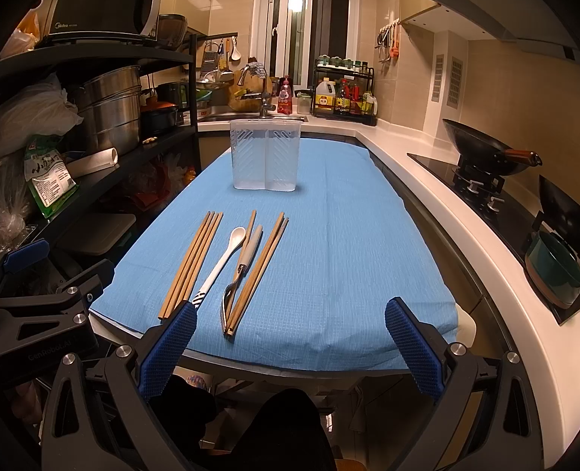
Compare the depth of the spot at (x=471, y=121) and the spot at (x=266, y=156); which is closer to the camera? spot at (x=266, y=156)
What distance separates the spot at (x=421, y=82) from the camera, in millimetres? 921
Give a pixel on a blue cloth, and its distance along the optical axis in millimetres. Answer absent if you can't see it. (x=347, y=237), 378 mm
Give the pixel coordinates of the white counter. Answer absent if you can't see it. (x=459, y=217)
